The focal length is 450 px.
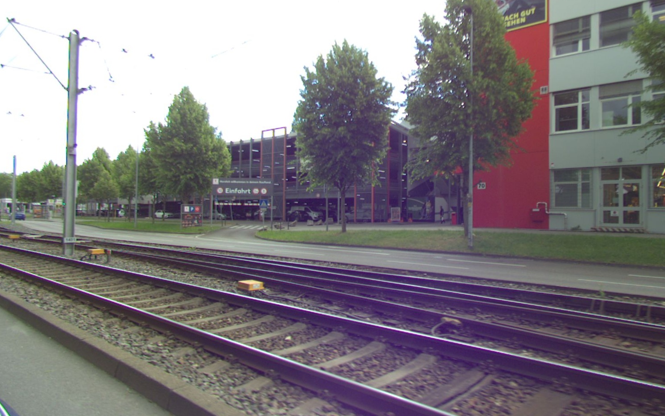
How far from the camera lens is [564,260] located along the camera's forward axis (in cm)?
1689

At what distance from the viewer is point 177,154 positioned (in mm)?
40857

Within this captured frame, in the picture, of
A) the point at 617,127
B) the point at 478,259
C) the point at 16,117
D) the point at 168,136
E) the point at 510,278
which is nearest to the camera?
the point at 510,278

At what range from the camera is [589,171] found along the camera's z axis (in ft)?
80.6

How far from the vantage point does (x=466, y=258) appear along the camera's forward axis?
18.0 m

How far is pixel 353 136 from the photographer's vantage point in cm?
2736

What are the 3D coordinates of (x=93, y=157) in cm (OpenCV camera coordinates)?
(-3832, -792, 7481)

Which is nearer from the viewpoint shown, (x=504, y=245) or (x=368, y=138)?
(x=504, y=245)

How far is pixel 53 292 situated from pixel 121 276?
6.10 ft

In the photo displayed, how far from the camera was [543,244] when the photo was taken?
1942cm

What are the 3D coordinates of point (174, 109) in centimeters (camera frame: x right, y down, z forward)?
(-1421, -869, 4143)

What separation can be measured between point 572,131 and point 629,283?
17.8 meters

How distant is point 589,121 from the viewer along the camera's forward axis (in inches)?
1141

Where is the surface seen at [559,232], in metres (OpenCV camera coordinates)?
(10.83, 1.16, 20.61)

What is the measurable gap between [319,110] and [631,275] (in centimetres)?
1864

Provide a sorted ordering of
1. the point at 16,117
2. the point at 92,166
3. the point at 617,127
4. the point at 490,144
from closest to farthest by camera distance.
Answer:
the point at 490,144, the point at 617,127, the point at 16,117, the point at 92,166

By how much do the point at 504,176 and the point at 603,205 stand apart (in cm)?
591

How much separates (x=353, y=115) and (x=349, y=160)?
2.58 meters

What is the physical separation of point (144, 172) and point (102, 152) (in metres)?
30.5

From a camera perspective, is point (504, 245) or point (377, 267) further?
point (504, 245)

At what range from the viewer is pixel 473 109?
20110 millimetres

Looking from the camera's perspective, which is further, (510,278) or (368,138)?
(368,138)

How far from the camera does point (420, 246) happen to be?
22.3 meters
